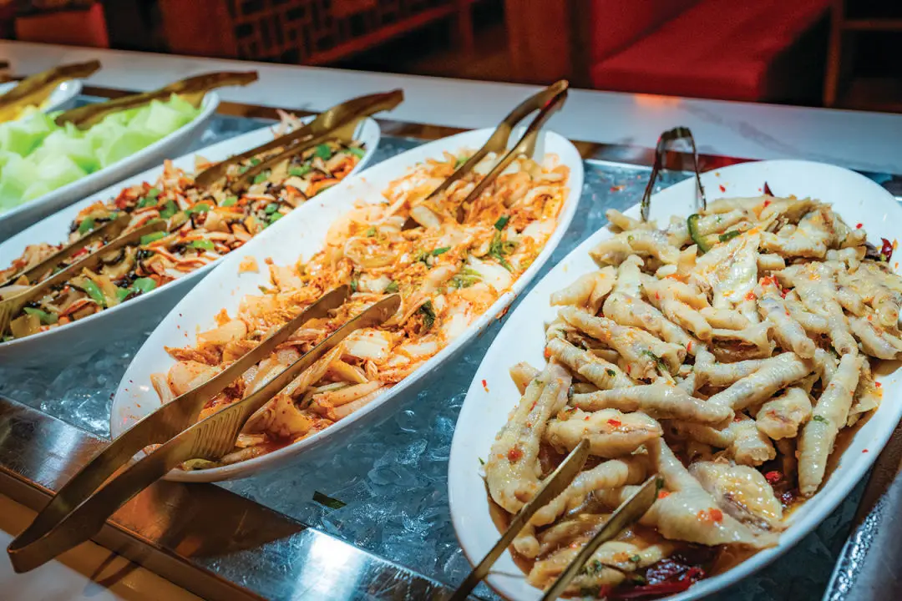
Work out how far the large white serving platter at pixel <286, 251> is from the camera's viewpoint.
83.4 cm
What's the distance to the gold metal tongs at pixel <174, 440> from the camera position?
59.7 cm
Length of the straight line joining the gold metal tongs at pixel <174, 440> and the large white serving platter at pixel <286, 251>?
26.3 cm
